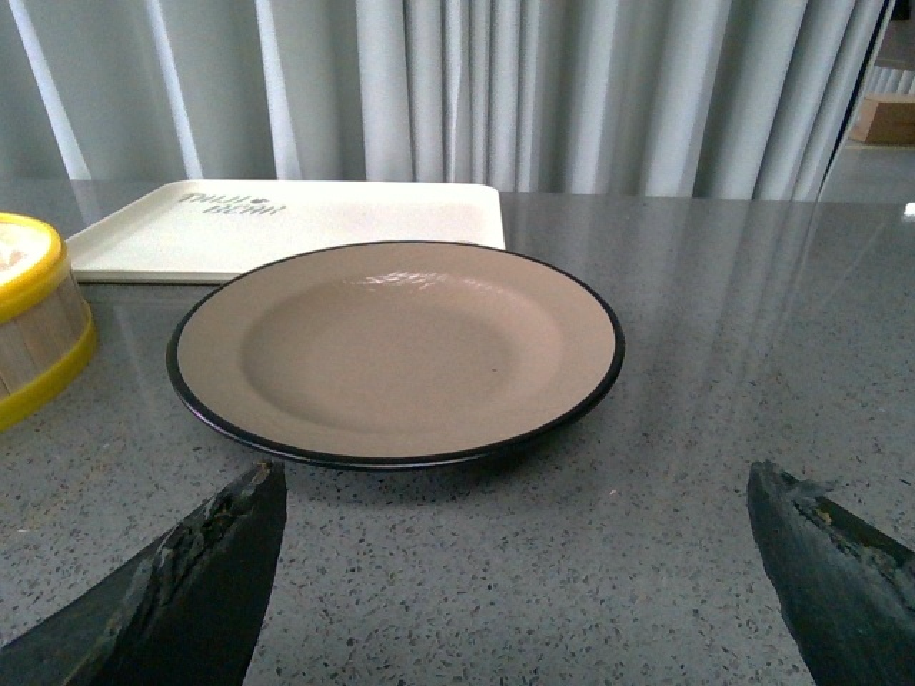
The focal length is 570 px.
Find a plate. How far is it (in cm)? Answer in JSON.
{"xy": [395, 350], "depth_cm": 32.7}
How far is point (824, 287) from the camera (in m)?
0.46
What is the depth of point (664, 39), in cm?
62.6
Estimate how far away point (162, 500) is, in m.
0.25
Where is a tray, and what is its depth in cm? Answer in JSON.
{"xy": [288, 225], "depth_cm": 57.1}
